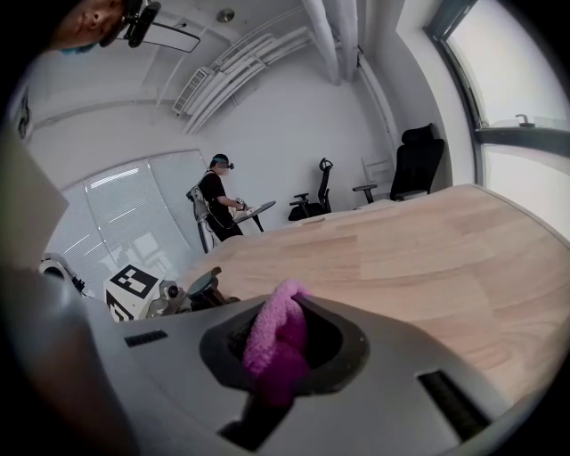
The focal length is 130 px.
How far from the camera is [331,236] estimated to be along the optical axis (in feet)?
1.24

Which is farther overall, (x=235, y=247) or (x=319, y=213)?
(x=319, y=213)

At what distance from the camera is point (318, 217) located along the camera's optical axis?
0.57 meters

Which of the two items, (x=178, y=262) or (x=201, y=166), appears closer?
(x=178, y=262)

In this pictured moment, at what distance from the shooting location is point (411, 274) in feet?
0.53

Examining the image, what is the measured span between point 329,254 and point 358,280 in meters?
0.11

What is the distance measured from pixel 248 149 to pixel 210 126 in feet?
3.77

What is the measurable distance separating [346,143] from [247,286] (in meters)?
2.04

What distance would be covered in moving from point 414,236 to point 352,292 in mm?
189

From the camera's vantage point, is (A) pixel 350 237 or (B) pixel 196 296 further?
(A) pixel 350 237

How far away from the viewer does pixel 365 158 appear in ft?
5.17

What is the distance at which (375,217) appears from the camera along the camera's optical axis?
36.4 centimetres

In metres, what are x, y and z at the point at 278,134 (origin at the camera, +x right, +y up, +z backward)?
(-0.177, 1.503, -1.852)

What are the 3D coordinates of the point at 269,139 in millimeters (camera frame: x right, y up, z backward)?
(-327, 1464, -1932)

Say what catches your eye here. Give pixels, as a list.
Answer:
- cloth [277, 344]

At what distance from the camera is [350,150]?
1613 mm

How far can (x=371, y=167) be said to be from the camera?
1.58 meters

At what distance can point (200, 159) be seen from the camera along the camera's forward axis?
2.26 metres
